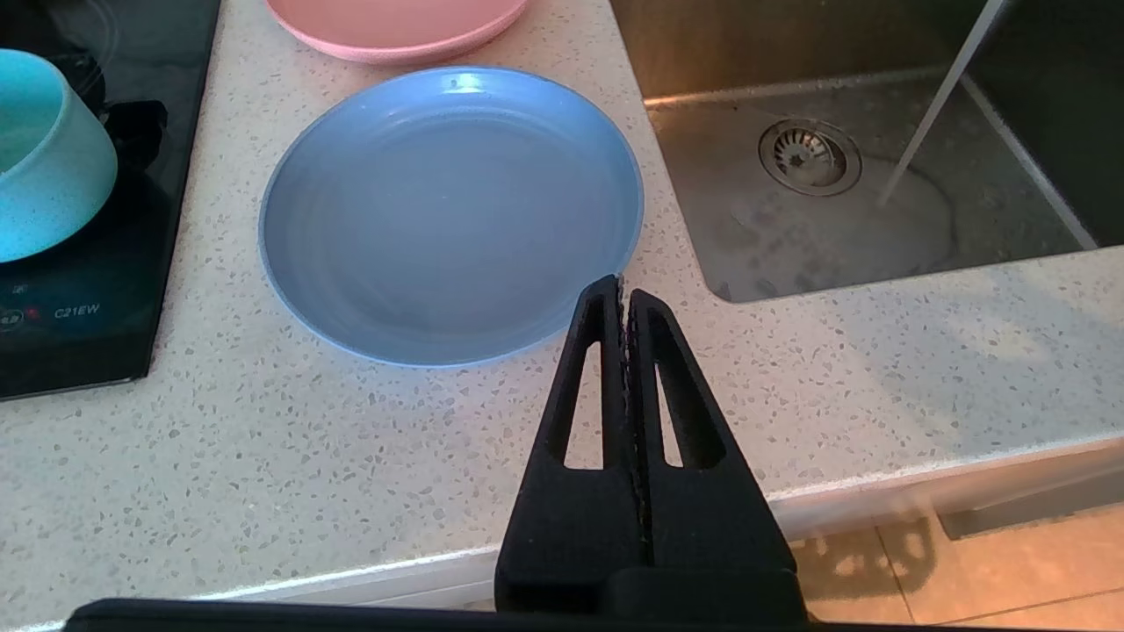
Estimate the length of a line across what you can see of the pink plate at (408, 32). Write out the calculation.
Actual size ≈ 13.0 cm
Edge pixels: (291, 32), (500, 32)
Apparent size = 500 - 291 = 209 px
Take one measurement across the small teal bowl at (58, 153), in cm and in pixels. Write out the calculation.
Actual size ≈ 8.4 cm
Edge pixels: (58, 70), (58, 242)
Apparent size = 242 - 70 = 172 px
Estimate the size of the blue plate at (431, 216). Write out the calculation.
Actual size ≈ 19.0 cm
Edge pixels: (261, 216), (641, 216)
Apparent size = 641 - 261 = 380 px
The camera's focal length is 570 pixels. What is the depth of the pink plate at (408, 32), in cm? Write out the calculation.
Depth = focal length · actual size / apparent size = 570 · 13.0 / 209 = 35.5 cm
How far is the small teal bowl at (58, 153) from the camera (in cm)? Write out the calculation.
Depth = focal length · actual size / apparent size = 570 · 8.4 / 172 = 27.8 cm
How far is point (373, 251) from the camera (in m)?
0.302
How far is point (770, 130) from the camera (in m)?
0.658
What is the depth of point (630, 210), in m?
0.295
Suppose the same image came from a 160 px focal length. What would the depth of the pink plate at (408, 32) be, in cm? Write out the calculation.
Depth = focal length · actual size / apparent size = 160 · 13.0 / 209 = 10.0 cm
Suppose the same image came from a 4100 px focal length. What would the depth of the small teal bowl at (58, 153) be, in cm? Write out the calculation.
Depth = focal length · actual size / apparent size = 4100 · 8.4 / 172 = 200.2 cm
